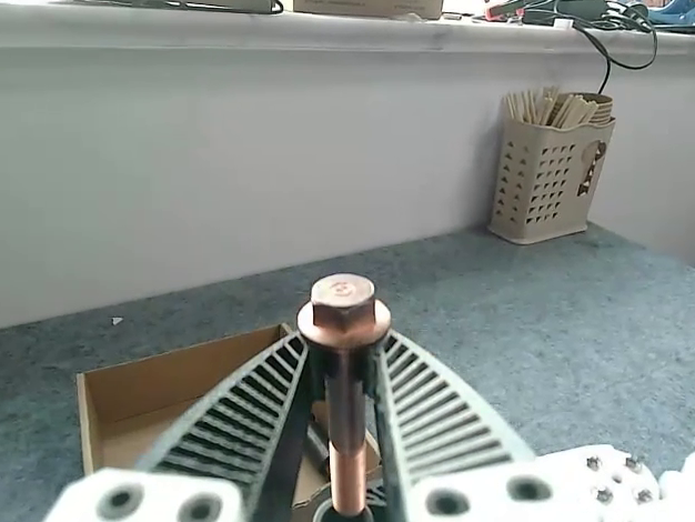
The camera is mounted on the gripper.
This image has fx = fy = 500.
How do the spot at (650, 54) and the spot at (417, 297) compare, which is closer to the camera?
The spot at (417, 297) is nearer.
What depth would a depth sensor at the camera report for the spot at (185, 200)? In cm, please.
Roughly 48.6 centimetres from the viewpoint.
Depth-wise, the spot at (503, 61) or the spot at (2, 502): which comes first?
It's the spot at (2, 502).
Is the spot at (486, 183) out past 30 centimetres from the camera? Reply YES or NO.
YES.
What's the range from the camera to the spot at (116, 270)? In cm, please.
Roughly 48.3 centimetres from the viewpoint.
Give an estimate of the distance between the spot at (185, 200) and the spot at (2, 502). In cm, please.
About 28.1 centimetres apart.
